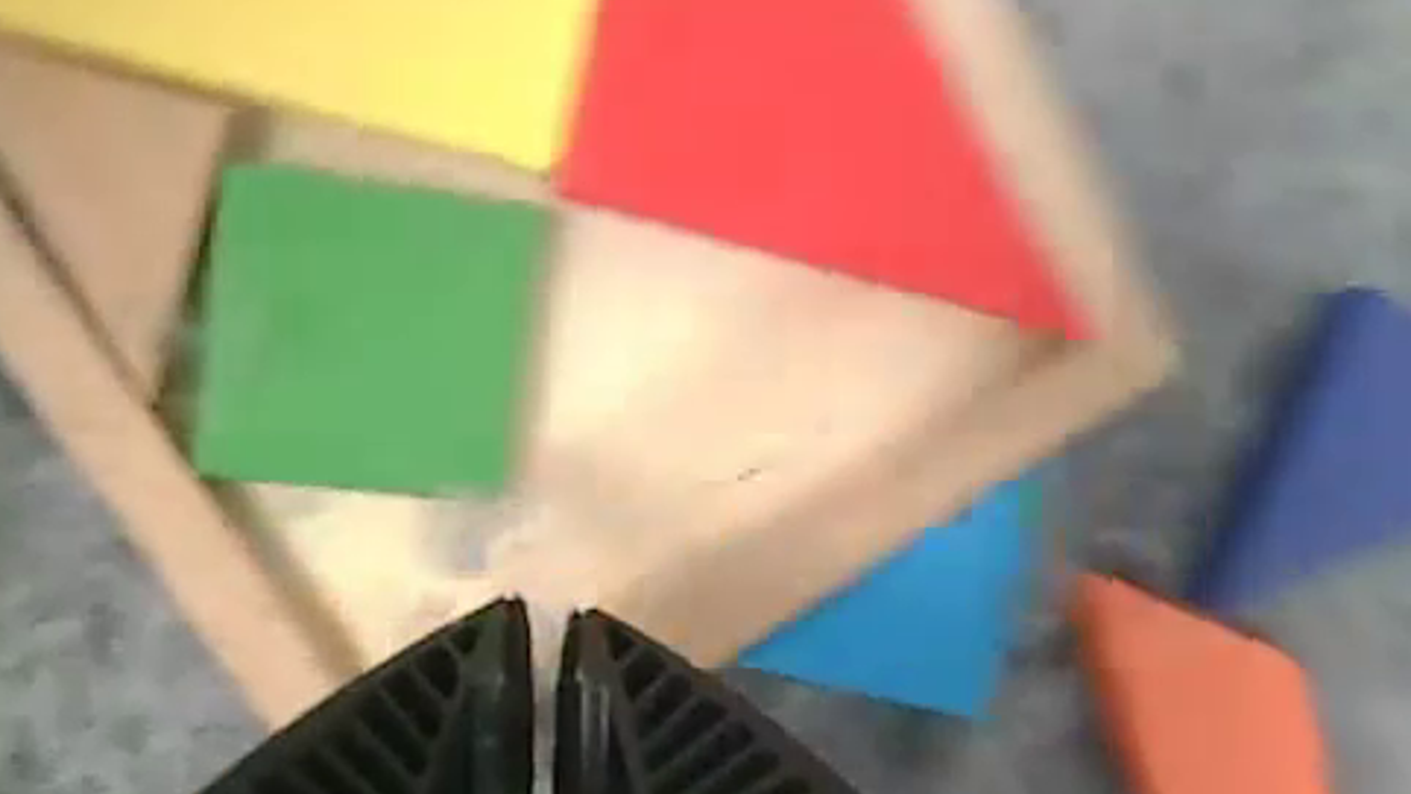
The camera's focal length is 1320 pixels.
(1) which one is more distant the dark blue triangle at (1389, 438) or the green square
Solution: the dark blue triangle
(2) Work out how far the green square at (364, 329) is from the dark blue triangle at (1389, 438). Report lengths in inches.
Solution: 5.3 inches
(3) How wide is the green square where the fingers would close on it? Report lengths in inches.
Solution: 1.5 inches
